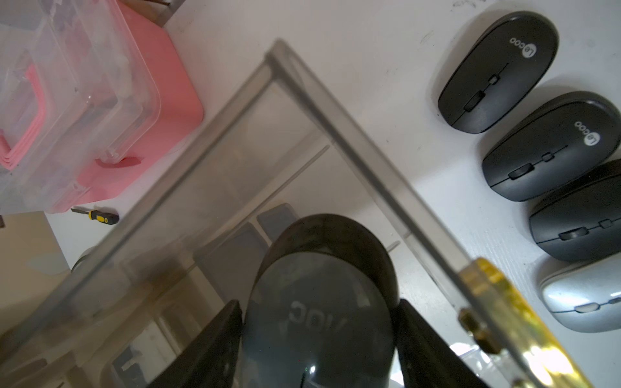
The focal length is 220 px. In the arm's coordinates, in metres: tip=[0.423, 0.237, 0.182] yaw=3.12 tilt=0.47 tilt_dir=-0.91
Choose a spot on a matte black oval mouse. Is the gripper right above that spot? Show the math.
Matte black oval mouse: at (559, 220)
Spot straight below the gripper: (314, 315)
Offset right in the image ≈ 0.170 m
Offset up in the image ≈ 0.020 m
Image right, in the arm's axes = (cos(yaw), sin(yaw)) = (cos(3.12), sin(3.12)) = (-1.000, 0.022)
Image up, in the arm's axes = (-sin(yaw), cos(yaw)) = (-0.022, -1.000)
Move = offset right × image right + offset up × image up = 0.170 × (-1.000, 0.022) + 0.020 × (-0.022, -1.000) = (-0.170, -0.016) m
New position = tip + move = (0.423, 0.237) + (-0.170, -0.016) = (0.253, 0.221) m
Length of the move = √((-0.170)² + (-0.016)²) = 0.171 m
Lined up (within 0.02 m)? 0.171 ≥ 0.02, so no
